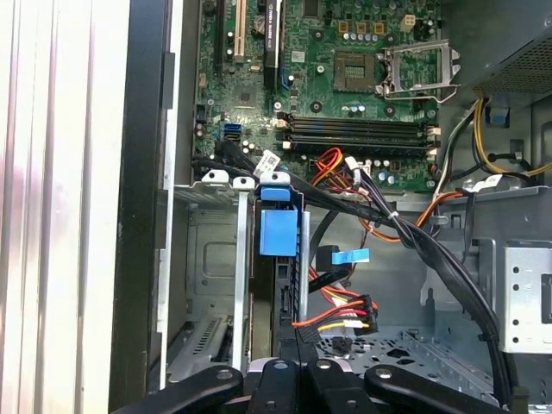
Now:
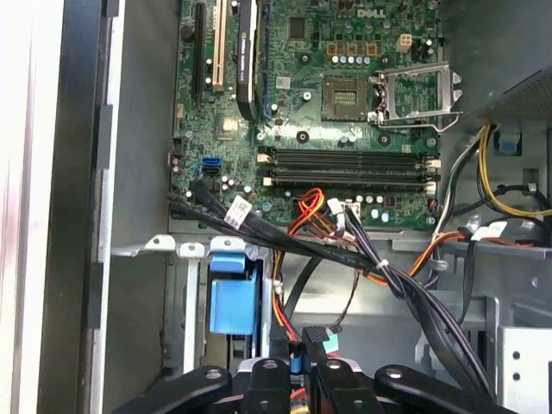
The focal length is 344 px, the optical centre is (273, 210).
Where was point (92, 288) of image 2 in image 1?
[159, 212]
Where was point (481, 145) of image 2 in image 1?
[476, 114]
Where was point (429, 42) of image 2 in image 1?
[430, 23]
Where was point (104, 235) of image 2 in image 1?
[168, 166]
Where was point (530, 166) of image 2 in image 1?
[517, 137]
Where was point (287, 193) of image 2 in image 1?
[303, 157]
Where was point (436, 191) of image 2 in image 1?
[436, 157]
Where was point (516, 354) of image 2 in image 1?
[515, 268]
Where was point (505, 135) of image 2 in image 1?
[495, 109]
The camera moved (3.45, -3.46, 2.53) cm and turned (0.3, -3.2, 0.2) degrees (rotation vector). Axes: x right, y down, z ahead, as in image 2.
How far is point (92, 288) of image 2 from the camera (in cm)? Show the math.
In image 1: (159, 212)
Lens distortion: small
With the camera's turn undone = (159, 212) rotated by (-0.3, 3.2, -0.2) degrees = (180, 214)
Shift in x = 180 − 92 = 88 px
Pixels from centre = 180 − 273 = -93 px
Depth = (focal length × move right − pixels from centre × move ahead) ÷ shift = (344 × 3.45 − (-93) × 2.53) ÷ 88 = (1186.8 − (-235.29)) ÷ 88 = 1422.09 ÷ 88 = 16.2 cm
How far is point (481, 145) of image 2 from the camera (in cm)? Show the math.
In image 1: (476, 114)
Lens distortion: small
With the camera's turn undone = (476, 114) rotated by (-0.3, 3.2, -0.2) degrees = (502, 112)
Shift in y = 112 − 145 = -33 px
Pixels from centre = 112 − 210 = -98 px
Depth = (focal length × move down − pixels from centre × move ahead) ÷ shift = (344 × (-3.46) − (-98) × 2.53) ÷ (-33) = (-1190.24 − (-247.94)) ÷ (-33) = -942.3 ÷ (-33) = 28.6 cm
